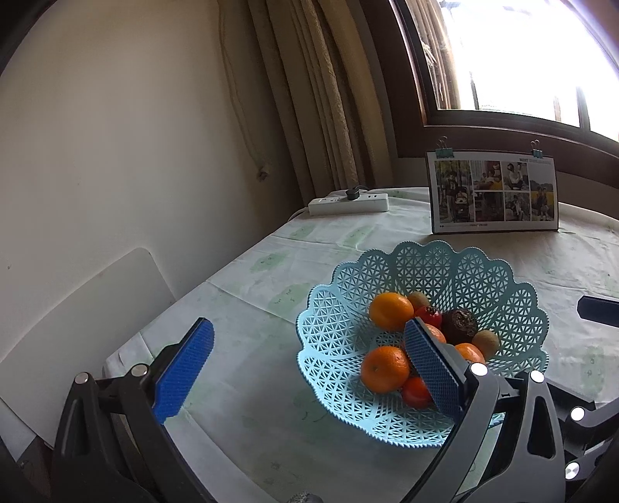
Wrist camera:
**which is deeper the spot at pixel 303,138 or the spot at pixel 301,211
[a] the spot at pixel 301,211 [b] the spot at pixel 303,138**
[b] the spot at pixel 303,138

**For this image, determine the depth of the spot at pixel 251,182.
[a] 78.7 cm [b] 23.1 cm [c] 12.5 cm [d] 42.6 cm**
[a] 78.7 cm

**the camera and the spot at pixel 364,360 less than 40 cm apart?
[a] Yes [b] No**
[a] Yes

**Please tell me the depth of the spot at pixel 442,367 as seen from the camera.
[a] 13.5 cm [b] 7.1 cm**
[b] 7.1 cm

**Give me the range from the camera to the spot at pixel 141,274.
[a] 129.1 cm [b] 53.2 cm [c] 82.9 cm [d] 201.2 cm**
[b] 53.2 cm

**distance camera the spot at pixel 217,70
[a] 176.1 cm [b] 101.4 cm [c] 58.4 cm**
[c] 58.4 cm

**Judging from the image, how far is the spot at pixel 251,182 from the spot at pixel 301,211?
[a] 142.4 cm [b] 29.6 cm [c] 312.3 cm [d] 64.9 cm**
[b] 29.6 cm

